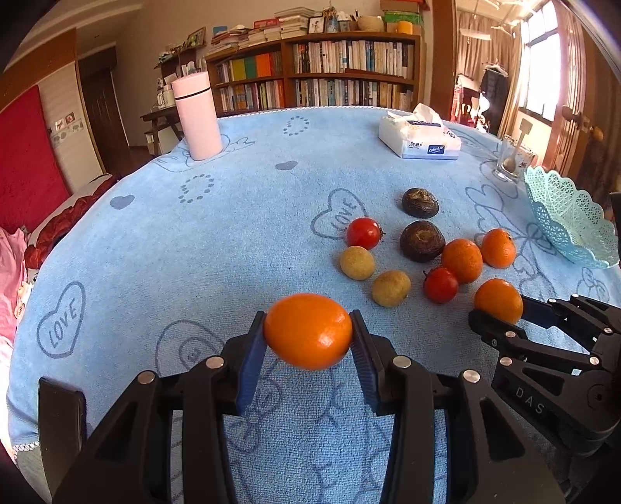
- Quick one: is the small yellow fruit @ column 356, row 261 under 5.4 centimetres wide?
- Yes
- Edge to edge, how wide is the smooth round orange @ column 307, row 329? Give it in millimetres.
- About 39 millimetres, judging by the image.
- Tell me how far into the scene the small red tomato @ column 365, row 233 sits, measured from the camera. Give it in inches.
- Around 7.6 inches.
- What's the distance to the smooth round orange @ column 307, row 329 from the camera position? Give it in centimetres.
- 9.5 centimetres, roughly.
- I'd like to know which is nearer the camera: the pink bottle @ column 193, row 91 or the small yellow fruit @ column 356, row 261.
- The small yellow fruit is closer.
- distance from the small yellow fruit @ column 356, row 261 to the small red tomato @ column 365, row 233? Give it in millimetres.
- Best guess: 32 millimetres.
